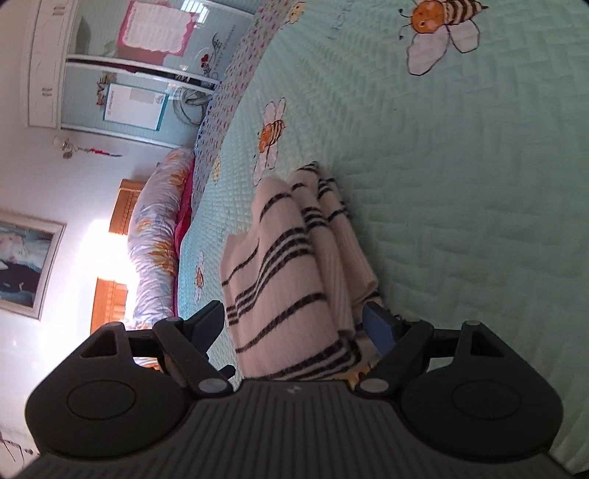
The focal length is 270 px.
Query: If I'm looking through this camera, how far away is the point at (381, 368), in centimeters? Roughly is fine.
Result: 6 cm
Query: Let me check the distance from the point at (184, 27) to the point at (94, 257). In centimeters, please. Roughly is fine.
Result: 187 cm
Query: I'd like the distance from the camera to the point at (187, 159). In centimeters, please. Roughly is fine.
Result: 158 cm
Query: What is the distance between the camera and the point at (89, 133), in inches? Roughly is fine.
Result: 78 in
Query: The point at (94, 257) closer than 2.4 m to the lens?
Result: Yes
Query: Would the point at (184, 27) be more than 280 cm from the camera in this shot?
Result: No
